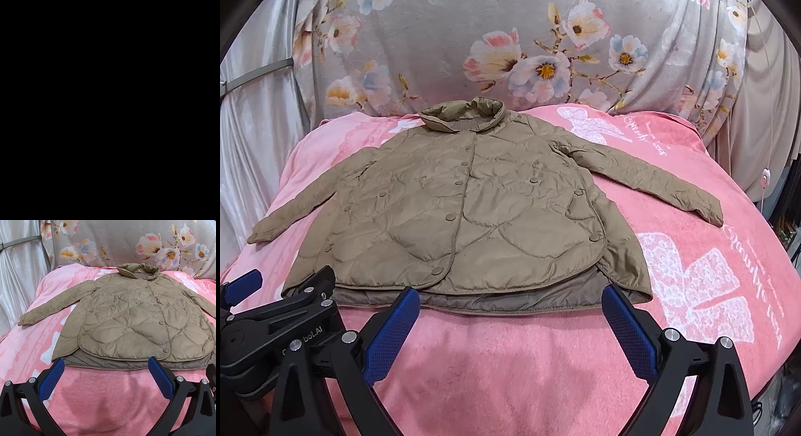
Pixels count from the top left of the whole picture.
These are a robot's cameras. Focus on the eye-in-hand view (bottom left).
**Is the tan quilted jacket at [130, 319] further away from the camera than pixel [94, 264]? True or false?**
False.

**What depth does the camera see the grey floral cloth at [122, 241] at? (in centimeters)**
46.9 centimeters.

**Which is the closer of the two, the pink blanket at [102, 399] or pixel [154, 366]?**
Pixel [154, 366].

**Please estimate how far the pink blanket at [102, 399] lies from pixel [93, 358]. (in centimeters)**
9.1 centimeters.

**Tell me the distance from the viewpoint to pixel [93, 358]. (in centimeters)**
21.1 centimeters.

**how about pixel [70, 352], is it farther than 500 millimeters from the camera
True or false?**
False.

